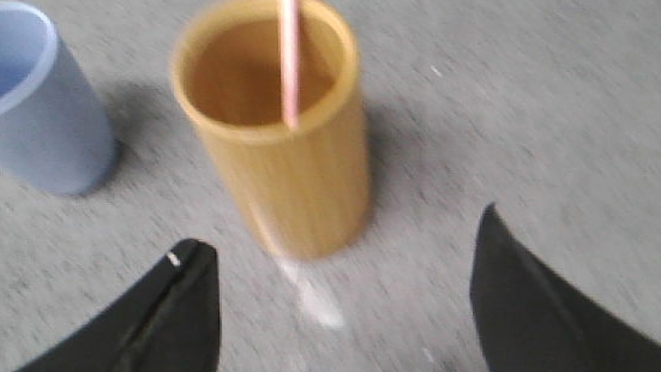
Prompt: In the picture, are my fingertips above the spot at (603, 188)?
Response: No

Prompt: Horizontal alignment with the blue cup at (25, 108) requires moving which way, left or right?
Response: Left

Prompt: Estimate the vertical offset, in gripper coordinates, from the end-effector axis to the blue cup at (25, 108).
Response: 0.030 metres down

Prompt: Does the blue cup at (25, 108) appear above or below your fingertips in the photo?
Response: Above

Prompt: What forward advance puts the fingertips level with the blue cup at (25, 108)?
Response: 0.181 metres

